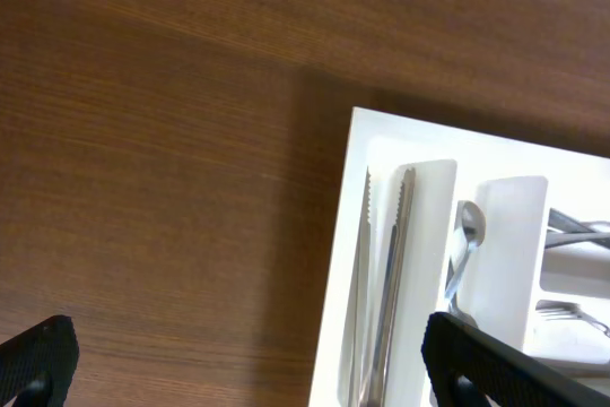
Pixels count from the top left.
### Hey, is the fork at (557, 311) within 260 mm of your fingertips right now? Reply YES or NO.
NO

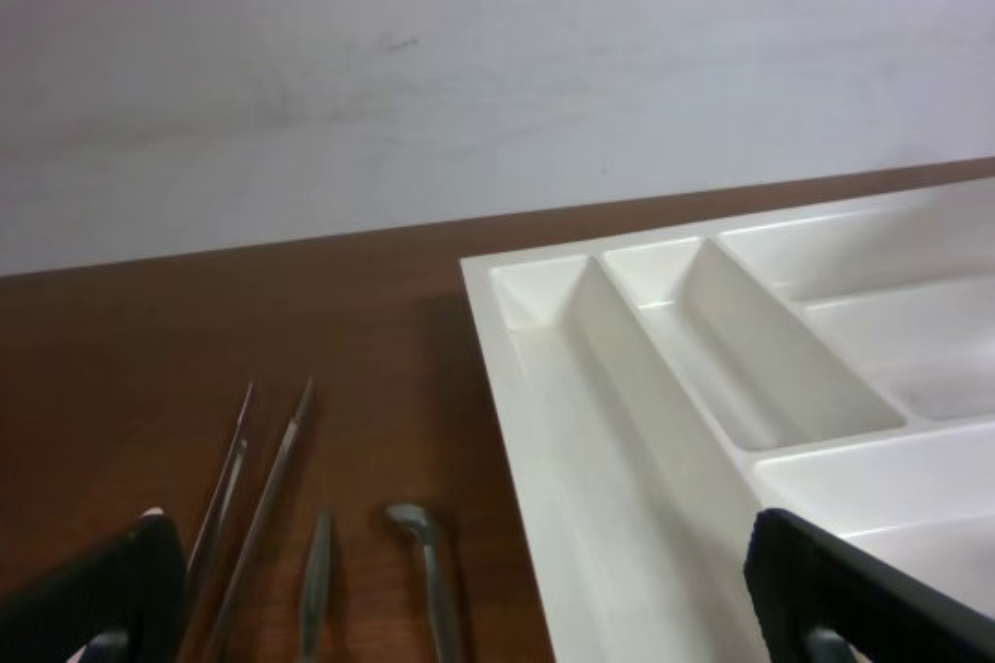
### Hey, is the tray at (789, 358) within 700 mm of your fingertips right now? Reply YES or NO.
YES

